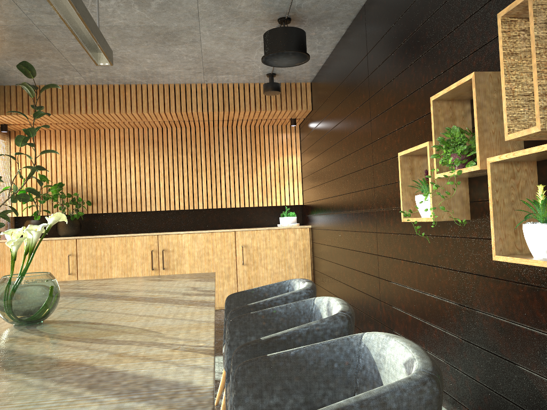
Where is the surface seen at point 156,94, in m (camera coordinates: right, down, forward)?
(-1.74, -1.65, 7.05)

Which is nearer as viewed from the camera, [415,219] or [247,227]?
[415,219]

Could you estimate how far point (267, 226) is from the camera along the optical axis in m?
8.51

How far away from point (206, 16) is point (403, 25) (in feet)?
6.82

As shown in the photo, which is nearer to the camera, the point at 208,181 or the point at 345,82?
the point at 345,82

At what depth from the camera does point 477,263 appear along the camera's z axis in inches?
112

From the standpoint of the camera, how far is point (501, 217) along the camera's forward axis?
7.41 feet

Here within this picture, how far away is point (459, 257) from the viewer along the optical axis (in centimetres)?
306

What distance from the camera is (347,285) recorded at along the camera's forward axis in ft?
18.9

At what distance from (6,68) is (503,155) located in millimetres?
6172

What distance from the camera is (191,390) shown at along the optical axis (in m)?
1.29

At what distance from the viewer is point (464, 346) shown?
9.98 feet

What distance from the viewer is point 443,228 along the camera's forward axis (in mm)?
3262

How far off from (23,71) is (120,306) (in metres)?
3.87

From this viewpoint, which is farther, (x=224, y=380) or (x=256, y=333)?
(x=224, y=380)

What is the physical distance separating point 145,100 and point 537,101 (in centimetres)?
602

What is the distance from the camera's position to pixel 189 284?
3547 mm

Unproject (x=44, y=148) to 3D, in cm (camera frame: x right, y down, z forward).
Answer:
(-383, -95, 791)

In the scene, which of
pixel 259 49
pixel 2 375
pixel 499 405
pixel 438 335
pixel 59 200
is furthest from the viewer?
pixel 59 200

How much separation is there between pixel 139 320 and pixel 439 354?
2.20 meters

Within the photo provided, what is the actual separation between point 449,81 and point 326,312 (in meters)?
1.71

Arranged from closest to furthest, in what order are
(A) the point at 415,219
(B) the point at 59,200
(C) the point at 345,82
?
1. (A) the point at 415,219
2. (C) the point at 345,82
3. (B) the point at 59,200

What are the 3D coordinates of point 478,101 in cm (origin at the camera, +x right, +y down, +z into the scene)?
(102, -52, 236)
